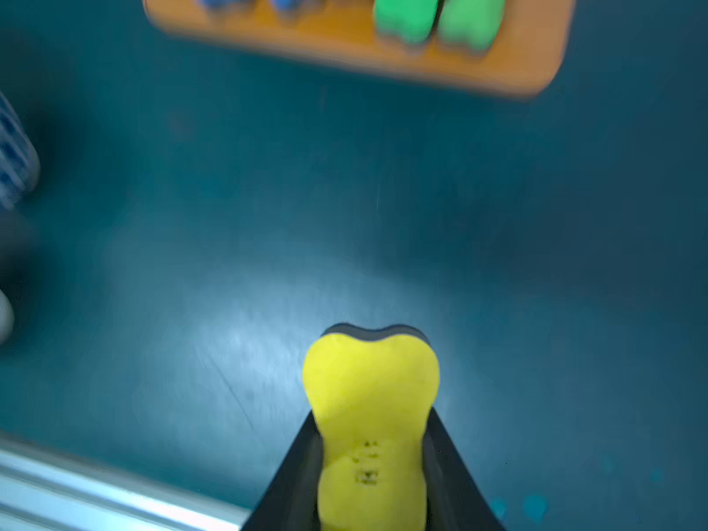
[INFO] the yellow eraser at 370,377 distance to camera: 79mm.
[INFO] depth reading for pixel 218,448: 234mm.
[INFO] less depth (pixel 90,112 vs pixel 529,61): Pixel 529,61.
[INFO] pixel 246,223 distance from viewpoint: 225mm.
